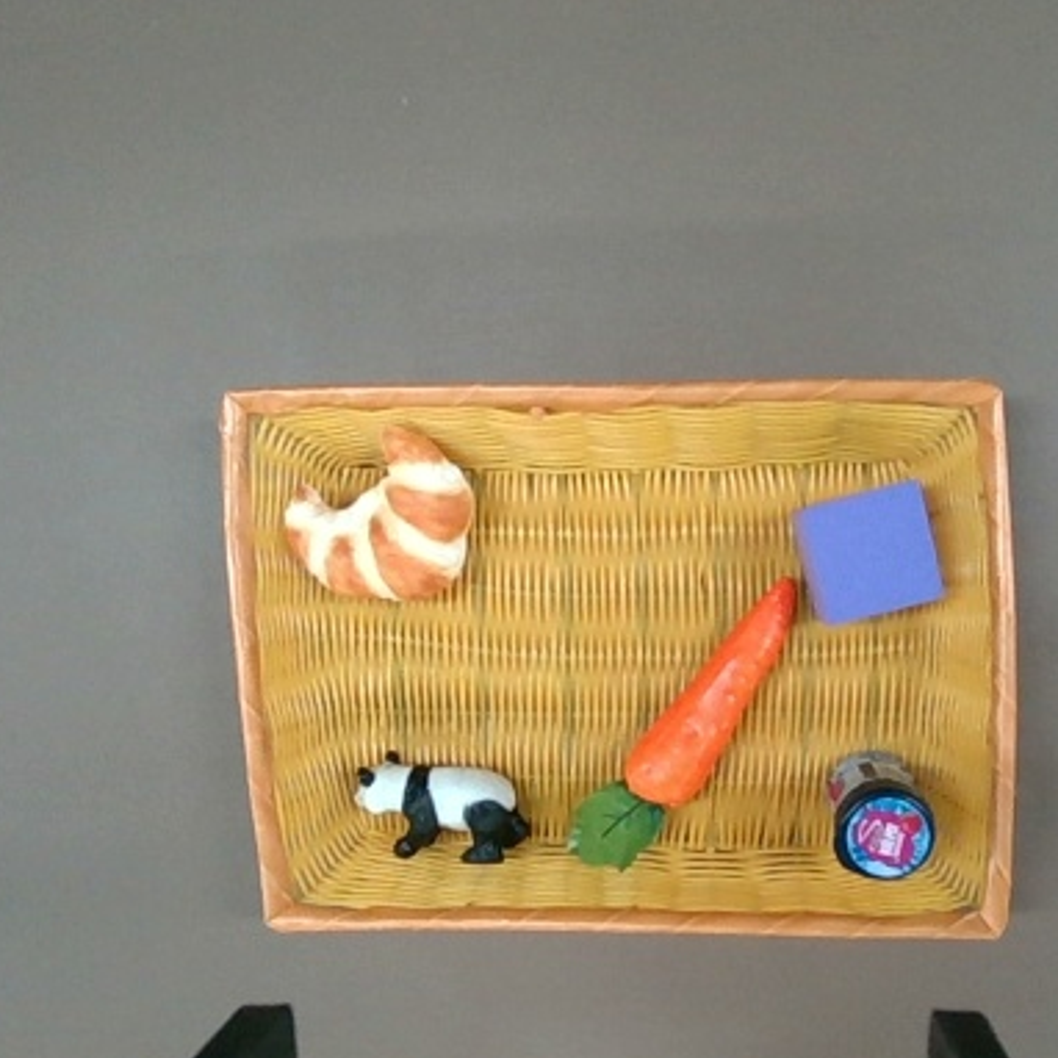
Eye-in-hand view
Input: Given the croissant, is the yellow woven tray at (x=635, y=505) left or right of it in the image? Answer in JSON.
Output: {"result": "right"}
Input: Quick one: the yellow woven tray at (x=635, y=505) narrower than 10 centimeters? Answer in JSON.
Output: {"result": false}
